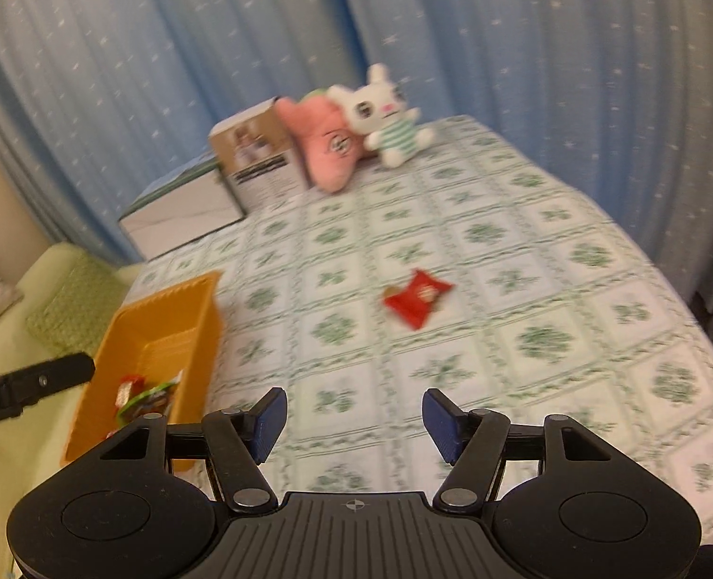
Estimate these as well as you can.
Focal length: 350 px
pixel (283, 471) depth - 28cm
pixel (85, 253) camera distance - 116cm
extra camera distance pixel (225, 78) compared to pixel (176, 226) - 12cm
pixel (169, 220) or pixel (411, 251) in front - Pixel (411, 251)
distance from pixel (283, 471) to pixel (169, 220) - 58cm
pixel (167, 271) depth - 64cm
